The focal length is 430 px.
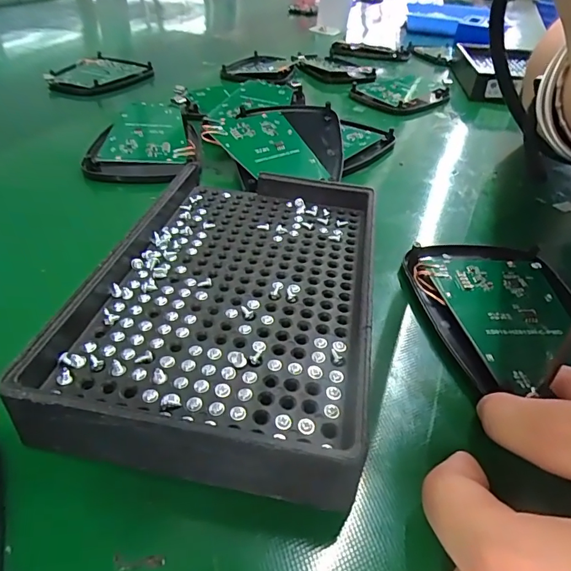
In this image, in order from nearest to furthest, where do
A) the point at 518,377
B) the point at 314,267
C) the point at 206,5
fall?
the point at 518,377, the point at 314,267, the point at 206,5

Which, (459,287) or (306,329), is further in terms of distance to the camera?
(459,287)

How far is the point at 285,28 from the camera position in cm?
81.0

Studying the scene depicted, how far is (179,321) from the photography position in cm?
13.9

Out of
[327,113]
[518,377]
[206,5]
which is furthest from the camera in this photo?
[206,5]

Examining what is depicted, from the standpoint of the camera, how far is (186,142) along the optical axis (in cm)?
26.9

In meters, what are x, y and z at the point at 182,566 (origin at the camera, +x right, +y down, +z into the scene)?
(-0.023, 0.063, 0.097)

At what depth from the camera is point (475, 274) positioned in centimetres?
18.0

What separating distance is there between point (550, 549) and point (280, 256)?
4.76 inches

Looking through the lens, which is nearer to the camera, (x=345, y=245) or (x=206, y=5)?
(x=345, y=245)

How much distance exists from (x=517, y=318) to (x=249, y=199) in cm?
12.4

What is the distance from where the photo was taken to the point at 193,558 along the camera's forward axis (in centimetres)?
9.9

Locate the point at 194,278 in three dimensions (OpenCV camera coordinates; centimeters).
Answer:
(-3.3, -0.3, 15.6)

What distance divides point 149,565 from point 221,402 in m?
0.039

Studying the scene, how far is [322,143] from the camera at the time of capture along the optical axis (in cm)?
25.6

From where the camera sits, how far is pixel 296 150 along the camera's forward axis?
249 millimetres

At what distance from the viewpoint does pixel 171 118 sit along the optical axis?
29.1 centimetres

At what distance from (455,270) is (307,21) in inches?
32.38

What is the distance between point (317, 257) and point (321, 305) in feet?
0.092

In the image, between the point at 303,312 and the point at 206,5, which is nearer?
the point at 303,312

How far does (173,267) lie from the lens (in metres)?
0.160

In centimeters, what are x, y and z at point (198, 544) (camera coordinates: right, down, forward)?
(-2.0, 6.0, 10.1)

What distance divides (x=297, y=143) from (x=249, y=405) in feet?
0.600
